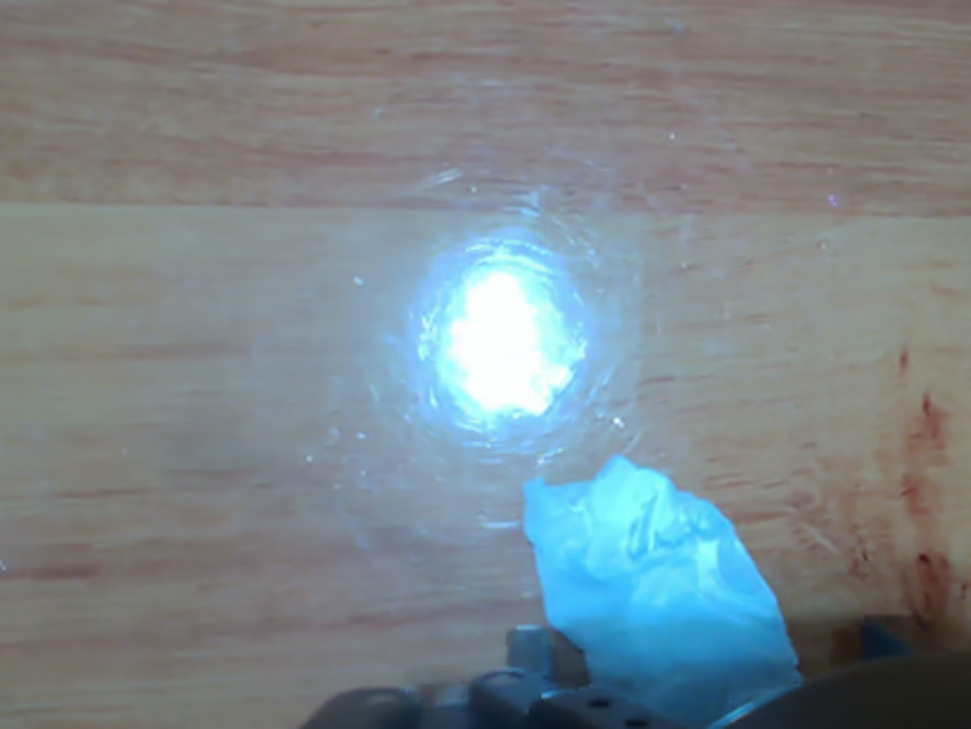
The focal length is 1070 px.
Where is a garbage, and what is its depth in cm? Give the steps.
Position in the image: (658, 585)
Edges: (558, 631), (742, 543)
Size in pixels = sqrt((742 - 558)^2 + (631 - 543)^2) = 204 px
Real size: about 4.3 cm
Distance from the camera = focal length * real size / size in pixels = 1070 * 4.3 / 204 = 22.6 cm
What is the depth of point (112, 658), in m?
0.235
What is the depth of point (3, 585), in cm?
23.7
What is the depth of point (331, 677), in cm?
23.4
